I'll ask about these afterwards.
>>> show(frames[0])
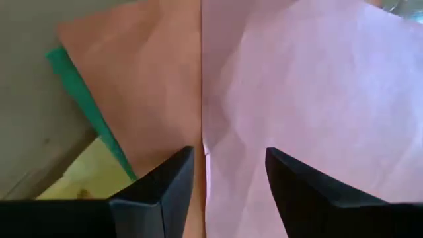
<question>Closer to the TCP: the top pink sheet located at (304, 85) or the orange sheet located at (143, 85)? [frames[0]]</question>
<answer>The orange sheet</answer>
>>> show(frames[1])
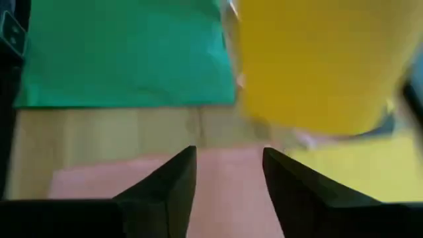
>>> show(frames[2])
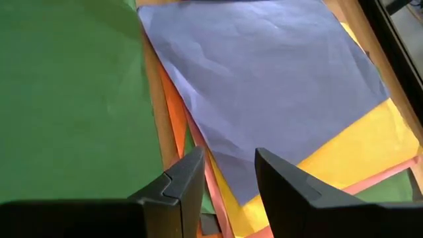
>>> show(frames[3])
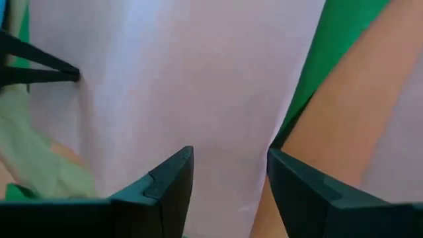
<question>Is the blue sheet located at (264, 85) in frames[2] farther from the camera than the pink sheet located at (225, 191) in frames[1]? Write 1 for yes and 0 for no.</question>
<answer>0</answer>
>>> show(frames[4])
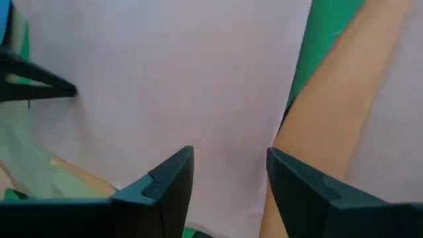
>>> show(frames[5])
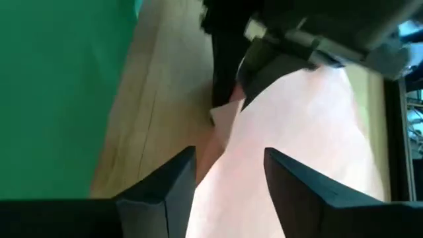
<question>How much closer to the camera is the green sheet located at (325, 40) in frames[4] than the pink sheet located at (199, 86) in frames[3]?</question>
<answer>1.3 in</answer>
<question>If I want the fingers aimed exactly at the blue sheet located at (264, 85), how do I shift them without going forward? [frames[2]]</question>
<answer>Right 2.1 in, up 0.1 in</answer>
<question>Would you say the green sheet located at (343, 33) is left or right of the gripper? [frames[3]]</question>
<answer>Right</answer>
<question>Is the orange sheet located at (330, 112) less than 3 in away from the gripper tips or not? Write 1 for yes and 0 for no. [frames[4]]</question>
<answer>1</answer>
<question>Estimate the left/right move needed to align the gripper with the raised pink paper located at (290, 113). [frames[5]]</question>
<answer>Right 2.8 in</answer>
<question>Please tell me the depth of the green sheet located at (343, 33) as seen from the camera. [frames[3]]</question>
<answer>3.8 in</answer>
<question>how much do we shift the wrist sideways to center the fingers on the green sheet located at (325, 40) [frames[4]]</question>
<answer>Right 1.6 in</answer>
